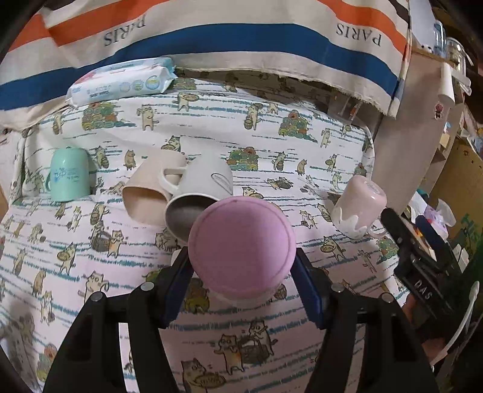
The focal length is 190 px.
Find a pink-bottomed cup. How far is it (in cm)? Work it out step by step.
Pixel: (241, 245)
Endpoints: (192, 226), (290, 269)
Span in pixels = sqrt((290 - 192)^2 + (269 - 226)^2) = 107 px
Real span ≈ 6.0 cm
Depth = focal length * real span / span in pixels = 190 * 6.0 / 107 = 10.7 cm
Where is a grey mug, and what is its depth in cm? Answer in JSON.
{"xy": [199, 193], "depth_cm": 18.5}
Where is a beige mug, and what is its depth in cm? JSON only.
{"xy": [151, 187], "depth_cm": 19.7}
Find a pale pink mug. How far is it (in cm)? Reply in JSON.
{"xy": [359, 208], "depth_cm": 26.2}
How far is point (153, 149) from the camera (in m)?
0.320
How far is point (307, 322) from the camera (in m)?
0.167
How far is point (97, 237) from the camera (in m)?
0.190
